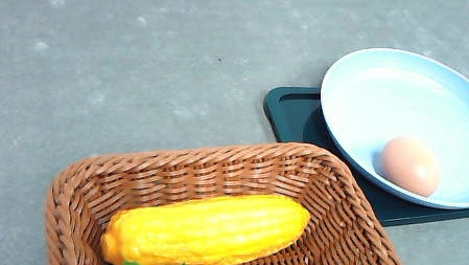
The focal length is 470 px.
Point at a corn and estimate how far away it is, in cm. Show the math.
Position in the image: (209, 234)
Endpoints: (101, 246), (308, 222)
Apparent span = sqrt((308 - 101)^2 + (246 - 222)^2) = 208 px
Physical span ≈ 13.3 cm
Distance from the camera = focal length * physical span / apparent span = 470 * 13.3 / 208 = 30.1 cm
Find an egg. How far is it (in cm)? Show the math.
Position in the image: (408, 161)
Endpoints: (382, 150), (439, 179)
Apparent span = sqrt((439 - 382)^2 + (179 - 150)^2) = 64 px
Physical span ≈ 5.4 cm
Distance from the camera = focal length * physical span / apparent span = 470 * 5.4 / 64 = 39.7 cm
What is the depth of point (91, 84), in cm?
41.6
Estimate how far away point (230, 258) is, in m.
0.30
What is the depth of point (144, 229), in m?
0.27
